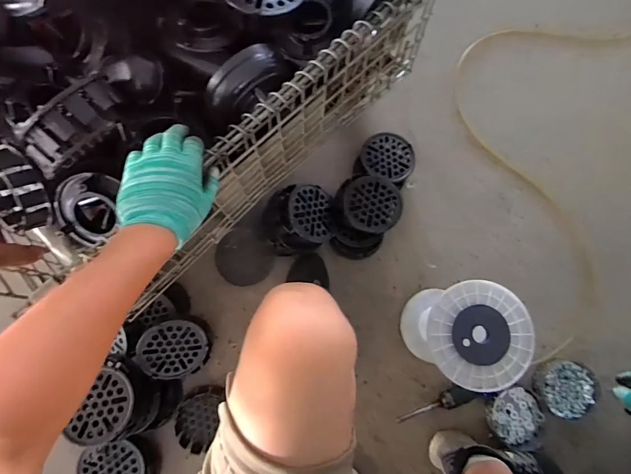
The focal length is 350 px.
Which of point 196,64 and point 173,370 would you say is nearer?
point 196,64

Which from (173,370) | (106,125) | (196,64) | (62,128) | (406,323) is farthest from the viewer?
(406,323)

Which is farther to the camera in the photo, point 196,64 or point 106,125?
point 196,64

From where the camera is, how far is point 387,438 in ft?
2.54

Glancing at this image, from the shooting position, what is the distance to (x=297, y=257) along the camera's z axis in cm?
82.7

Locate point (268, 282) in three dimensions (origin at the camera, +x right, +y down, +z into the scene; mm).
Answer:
(-110, 106, 830)

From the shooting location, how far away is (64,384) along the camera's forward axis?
0.999 ft

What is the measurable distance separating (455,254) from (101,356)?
0.78 meters

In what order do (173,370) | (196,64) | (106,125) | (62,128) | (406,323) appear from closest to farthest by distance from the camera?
(62,128)
(106,125)
(196,64)
(173,370)
(406,323)

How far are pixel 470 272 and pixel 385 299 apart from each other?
222 millimetres

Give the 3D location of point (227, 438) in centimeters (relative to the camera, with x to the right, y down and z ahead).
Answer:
(-9.0, 20.4, 35.8)

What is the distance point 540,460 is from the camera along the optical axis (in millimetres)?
764

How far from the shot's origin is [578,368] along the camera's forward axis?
0.80 metres

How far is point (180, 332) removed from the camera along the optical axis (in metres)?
0.73

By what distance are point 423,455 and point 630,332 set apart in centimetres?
71.9

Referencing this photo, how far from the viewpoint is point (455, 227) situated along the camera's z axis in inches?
35.13

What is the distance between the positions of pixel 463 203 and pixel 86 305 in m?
0.83

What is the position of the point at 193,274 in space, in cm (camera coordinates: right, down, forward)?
(-28.5, 8.8, 83.0)

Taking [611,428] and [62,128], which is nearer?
[62,128]

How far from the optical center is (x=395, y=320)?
0.85 m

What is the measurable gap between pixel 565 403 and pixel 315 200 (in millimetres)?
727

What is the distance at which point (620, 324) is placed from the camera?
3.374ft

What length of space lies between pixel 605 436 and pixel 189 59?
1.14 meters
